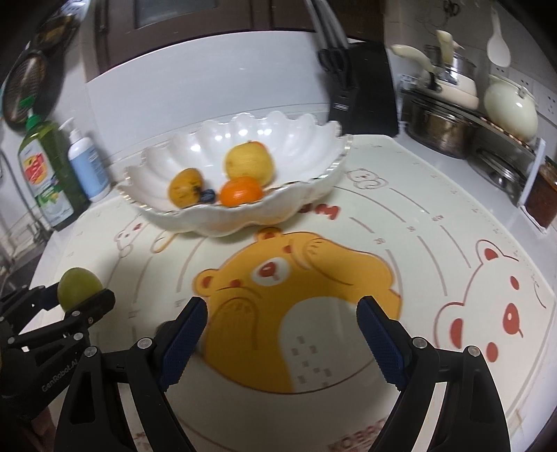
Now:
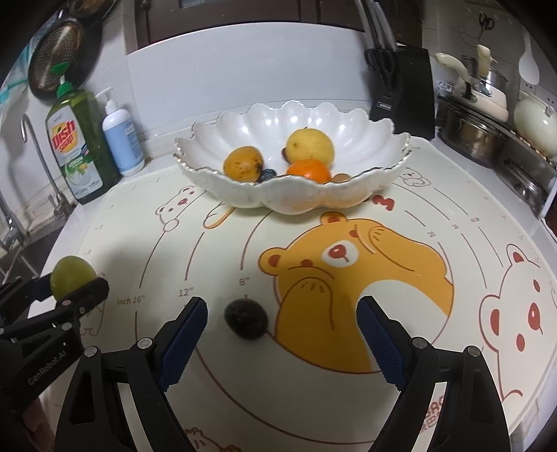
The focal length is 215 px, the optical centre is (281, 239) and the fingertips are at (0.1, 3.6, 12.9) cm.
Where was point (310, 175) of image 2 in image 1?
[237, 195]
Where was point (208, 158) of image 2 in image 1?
[158, 182]
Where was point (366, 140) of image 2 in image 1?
[314, 147]
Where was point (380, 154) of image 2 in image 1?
[326, 160]
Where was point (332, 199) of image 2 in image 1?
[257, 218]
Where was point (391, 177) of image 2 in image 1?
[319, 187]
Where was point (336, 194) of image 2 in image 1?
[257, 214]
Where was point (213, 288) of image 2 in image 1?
[154, 310]
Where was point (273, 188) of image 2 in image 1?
[189, 216]
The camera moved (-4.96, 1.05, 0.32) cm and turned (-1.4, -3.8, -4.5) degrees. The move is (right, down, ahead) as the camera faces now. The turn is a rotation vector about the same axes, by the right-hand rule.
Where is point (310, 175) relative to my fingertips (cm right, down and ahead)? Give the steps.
In image 1: (237, 195)
Lens distortion: small
With the camera's turn undone = (237, 195) rotated by (1.4, 3.8, 4.5) degrees = (255, 187)
Shift in x = 255 − 310 = -55 px
Pixels from centre = 255 − 281 = -26 px
Depth = (focal length × move right − pixels from centre × move ahead) ÷ shift = (215 × (-4.96) − (-26) × 0.32) ÷ (-55) = (-1066.4 − (-8.32)) ÷ (-55) = -1058.08 ÷ (-55) = 19.2 cm
Right of the camera ≈ 2.7 cm
Down from the camera ≈ -5.9 cm
From the fingertips = (right, down, depth) − fingertips = (2.7, -5.9, 19.2) − (0.1, 3.6, 12.9) = (2.6, -9.5, 6.3) cm
If I closed now, would that point be between the fingertips? no
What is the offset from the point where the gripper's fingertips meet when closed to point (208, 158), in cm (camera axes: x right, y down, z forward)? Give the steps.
In image 1: (158, 182)
Lens distortion: too large to triangulate
Depth ≈ 26.4 cm
Right of the camera ≈ -9.8 cm
Down from the camera ≈ -10.9 cm
From the fingertips = (right, down, depth) − fingertips = (-9.8, -10.9, 26.4) − (0.1, 3.6, 12.9) = (-9.9, -14.5, 13.5) cm
If I closed now, would that point be between the fingertips? no
